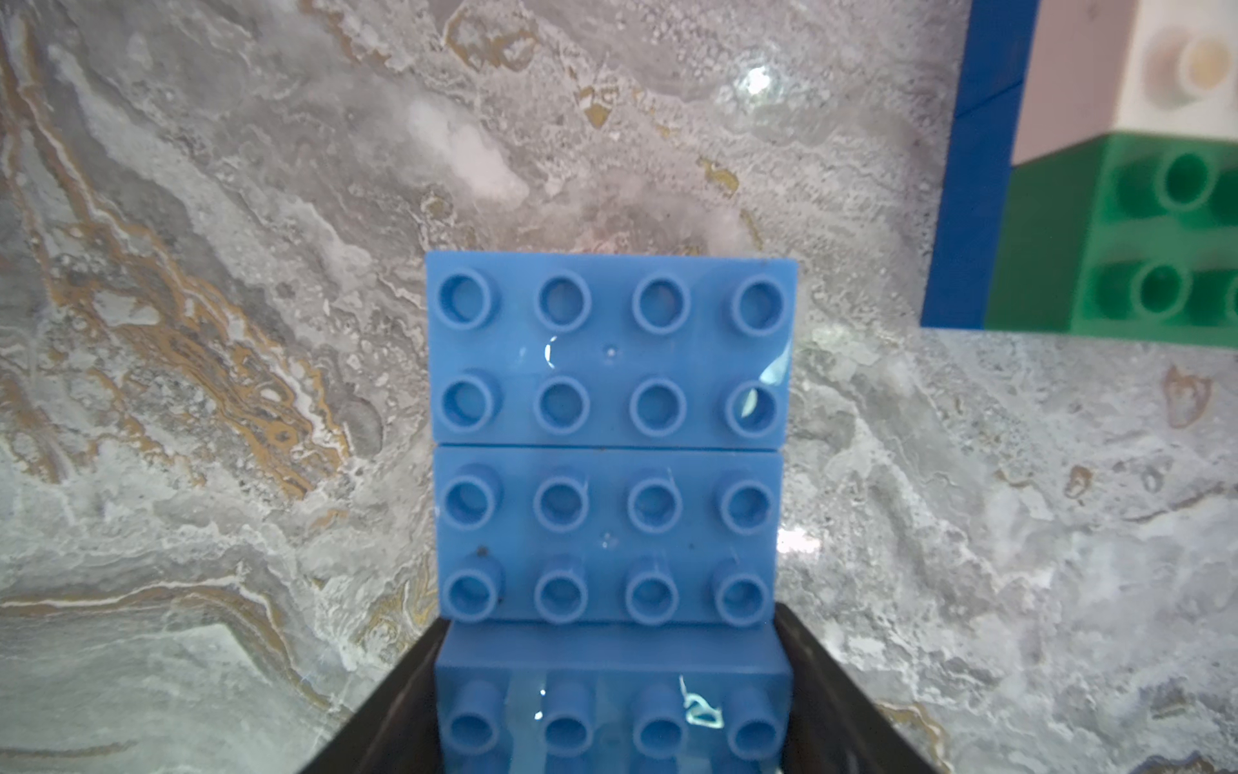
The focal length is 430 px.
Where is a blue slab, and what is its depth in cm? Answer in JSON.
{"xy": [590, 697], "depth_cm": 7.1}
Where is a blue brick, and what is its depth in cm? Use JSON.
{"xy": [1008, 66], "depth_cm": 9.2}
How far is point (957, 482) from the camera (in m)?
0.12
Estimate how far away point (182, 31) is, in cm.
10.3
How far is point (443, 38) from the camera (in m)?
0.10
